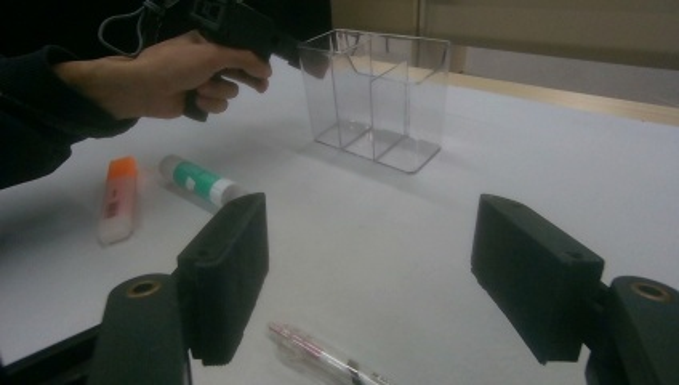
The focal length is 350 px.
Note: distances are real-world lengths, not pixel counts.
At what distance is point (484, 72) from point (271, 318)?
2.38m

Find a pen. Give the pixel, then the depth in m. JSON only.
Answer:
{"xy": [329, 358], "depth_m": 0.188}

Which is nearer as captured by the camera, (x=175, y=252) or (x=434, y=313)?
(x=434, y=313)

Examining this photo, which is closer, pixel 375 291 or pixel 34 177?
pixel 375 291

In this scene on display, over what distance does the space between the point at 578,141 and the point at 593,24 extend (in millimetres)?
1370

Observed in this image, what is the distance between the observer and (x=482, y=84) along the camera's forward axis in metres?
0.52

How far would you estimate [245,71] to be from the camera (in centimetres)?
31.6

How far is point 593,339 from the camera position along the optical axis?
6.4cm

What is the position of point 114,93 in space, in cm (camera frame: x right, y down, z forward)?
(-18.7, -8.2, 28.8)

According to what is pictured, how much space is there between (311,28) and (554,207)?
1.44 meters

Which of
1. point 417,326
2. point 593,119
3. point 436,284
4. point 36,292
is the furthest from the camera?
point 593,119

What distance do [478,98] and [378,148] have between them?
0.19m

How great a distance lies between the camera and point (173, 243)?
0.910ft

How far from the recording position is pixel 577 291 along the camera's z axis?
6.4cm

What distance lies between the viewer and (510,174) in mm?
307

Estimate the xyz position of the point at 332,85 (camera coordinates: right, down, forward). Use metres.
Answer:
(-0.006, -0.097, 0.317)

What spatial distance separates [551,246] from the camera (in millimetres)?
68

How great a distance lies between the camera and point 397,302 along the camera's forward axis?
0.22 metres
